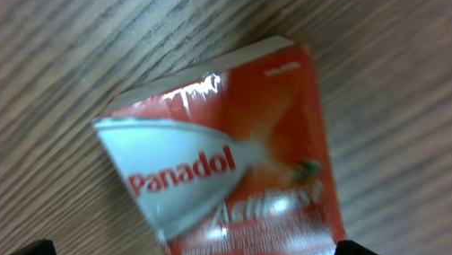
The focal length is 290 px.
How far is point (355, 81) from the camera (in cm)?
11.2
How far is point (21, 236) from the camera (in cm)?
15.8
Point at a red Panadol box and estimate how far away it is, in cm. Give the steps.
Pixel: (212, 135)
Endpoints: (142, 211), (326, 142)
Size in the image = √((326 − 142)² + (211 − 142)²) = 197 px
True size ≈ 6.7 cm
Distance = focal length × true size / size in the image = 290 × 6.7 / 197 = 9.9 cm
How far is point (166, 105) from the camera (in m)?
0.092
